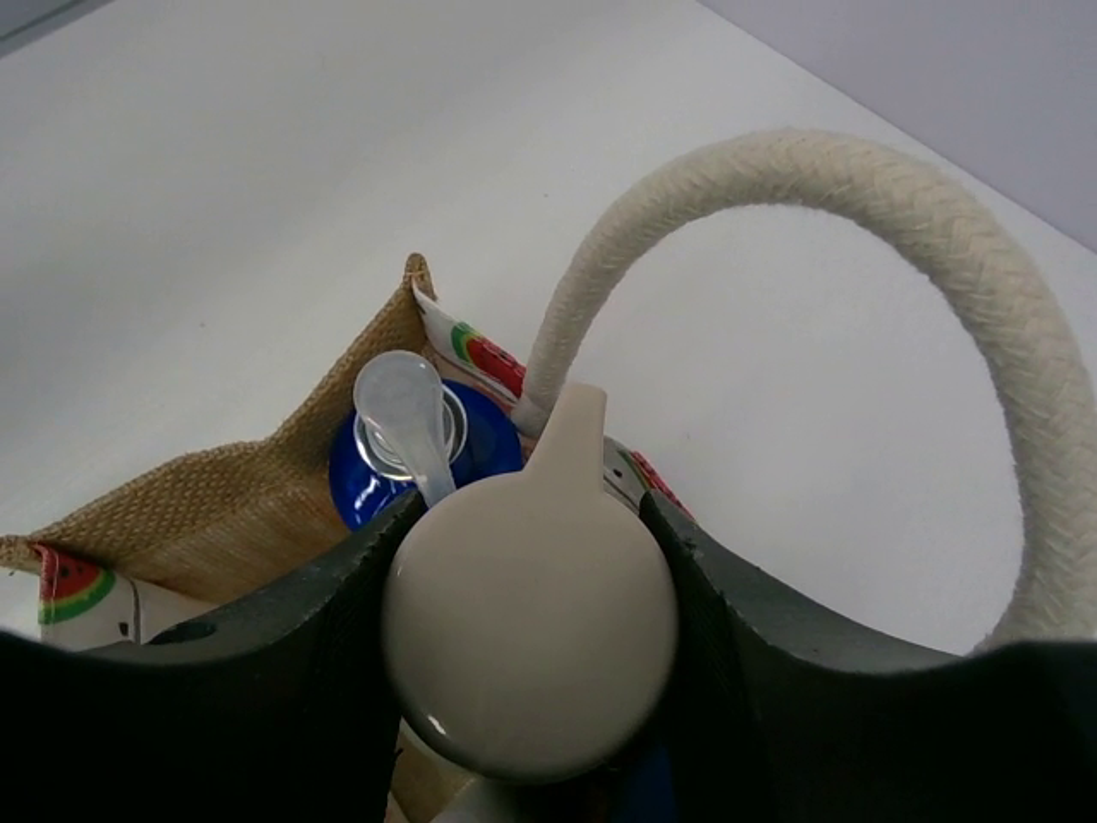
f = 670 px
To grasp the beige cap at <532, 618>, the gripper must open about 4.5 centimeters.
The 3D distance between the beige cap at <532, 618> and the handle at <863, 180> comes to 7.4 centimeters.
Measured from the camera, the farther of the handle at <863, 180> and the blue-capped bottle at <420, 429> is the blue-capped bottle.
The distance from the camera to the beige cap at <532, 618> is 10.0 centimeters.
